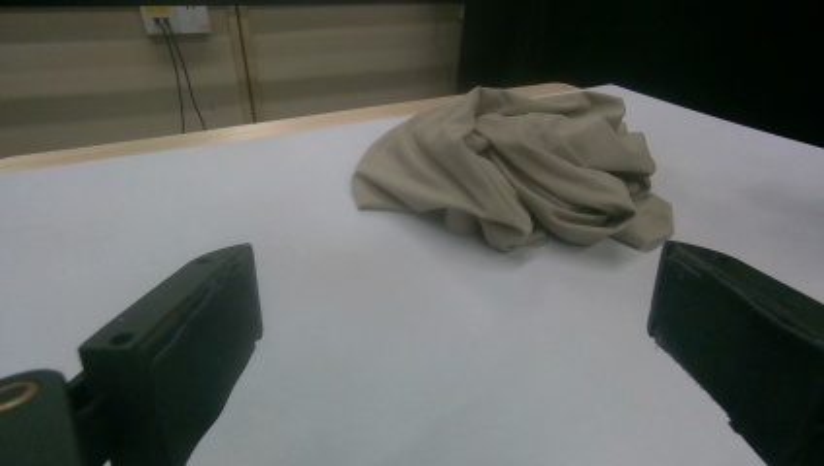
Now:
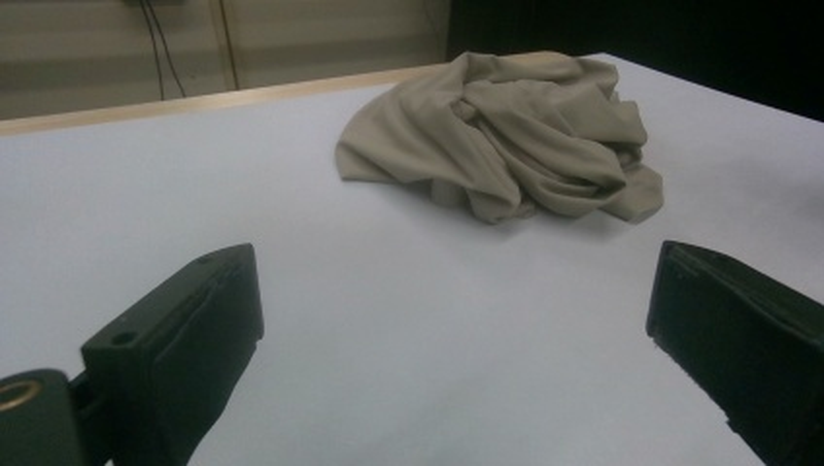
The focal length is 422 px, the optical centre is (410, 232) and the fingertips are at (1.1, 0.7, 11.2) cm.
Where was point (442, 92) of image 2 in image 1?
[454, 124]
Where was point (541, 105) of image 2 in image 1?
[550, 137]
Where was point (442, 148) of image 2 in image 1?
[455, 178]
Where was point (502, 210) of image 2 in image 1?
[514, 238]
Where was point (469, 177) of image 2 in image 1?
[482, 207]
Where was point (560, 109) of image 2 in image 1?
[569, 141]
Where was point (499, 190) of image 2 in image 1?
[511, 219]
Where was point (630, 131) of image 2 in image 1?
[638, 161]
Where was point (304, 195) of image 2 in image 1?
[321, 223]
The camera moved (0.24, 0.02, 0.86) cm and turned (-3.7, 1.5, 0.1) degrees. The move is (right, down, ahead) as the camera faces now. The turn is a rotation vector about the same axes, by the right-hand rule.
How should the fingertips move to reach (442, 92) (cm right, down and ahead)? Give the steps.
Match in image 1: (454, 124)
Lens distortion: small
Without the rotation = (454, 124) rotated by (3.7, -1.5, -0.1) degrees = (443, 95)
Parallax in y = 95 − 92 = 3 px, too small to triangulate
Depth ≈ 29.7 cm
Right of the camera = (x − centre x) × depth ÷ focal length = (442 − 410) × 29.7 ÷ 422 = 2.3 cm
Down from the camera = (y − centre y) × depth ÷ focal length = (92 − 232) × 29.7 ÷ 422 = -9.9 cm
From the fingertips = (right, down, depth) − fingertips = (2.3, -9.9, 29.7) − (1.1, 0.7, 11.2) = (1.2, -10.6, 18.5) cm
Between the fingers? no
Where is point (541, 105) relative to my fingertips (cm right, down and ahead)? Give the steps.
Match in image 1: (550, 137)
Lens distortion: small
Without the rotation = (550, 137) rotated by (3.7, -1.5, -0.1) degrees = (540, 109)
Parallax in y = 109 − 105 = 4 px, too small to triangulate
Depth ≈ 29.4 cm
Right of the camera = (x − centre x) × depth ÷ focal length = (541 − 410) × 29.4 ÷ 422 = 9.1 cm
Down from the camera = (y − centre y) × depth ÷ focal length = (105 − 232) × 29.4 ÷ 422 = -8.8 cm
From the fingertips = (right, down, depth) − fingertips = (9.1, -8.8, 29.4) − (1.1, 0.7, 11.2) = (8.0, -9.5, 18.2) cm
Between the fingers? no
